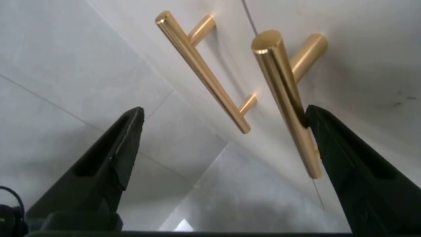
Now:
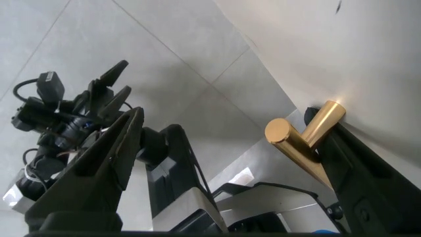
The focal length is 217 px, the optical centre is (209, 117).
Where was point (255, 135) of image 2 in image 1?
[184, 187]
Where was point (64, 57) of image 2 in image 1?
out of view
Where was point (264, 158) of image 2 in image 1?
[196, 212]
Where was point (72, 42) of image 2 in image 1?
out of view
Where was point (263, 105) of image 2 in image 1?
[187, 156]
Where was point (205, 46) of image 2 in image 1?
[113, 105]
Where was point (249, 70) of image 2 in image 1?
[166, 124]
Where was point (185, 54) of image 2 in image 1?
[90, 116]
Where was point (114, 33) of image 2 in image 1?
out of view
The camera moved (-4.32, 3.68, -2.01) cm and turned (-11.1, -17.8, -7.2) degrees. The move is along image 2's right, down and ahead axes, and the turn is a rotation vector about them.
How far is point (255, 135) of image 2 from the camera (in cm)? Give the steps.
In image 1: (184, 187)
Lens distortion: small
Corrected for the turn = (184, 187) rotated by (11.1, 17.8, 7.2) degrees = (246, 144)
Shift in x = 246 - 255 = -9 px, too small to triangulate
Estimated depth ≈ 91.3 cm
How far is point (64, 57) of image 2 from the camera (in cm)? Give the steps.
In image 1: out of view, so can't triangulate
Estimated depth ≈ 51.7 cm
